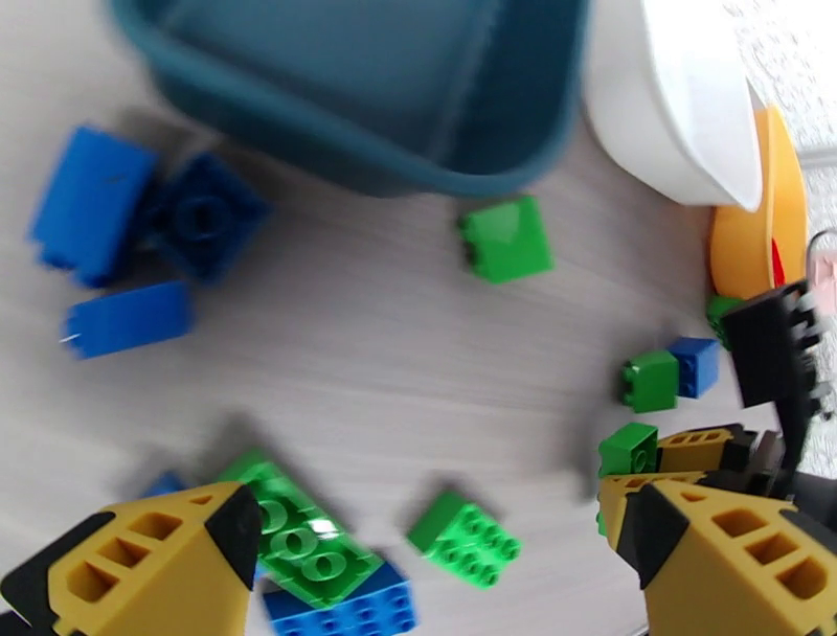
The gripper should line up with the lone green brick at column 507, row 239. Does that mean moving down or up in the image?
Up.

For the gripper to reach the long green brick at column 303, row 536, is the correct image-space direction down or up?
Down.

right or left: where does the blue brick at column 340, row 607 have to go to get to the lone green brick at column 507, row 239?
Right.

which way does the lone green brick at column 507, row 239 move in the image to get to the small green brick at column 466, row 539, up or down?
Down.

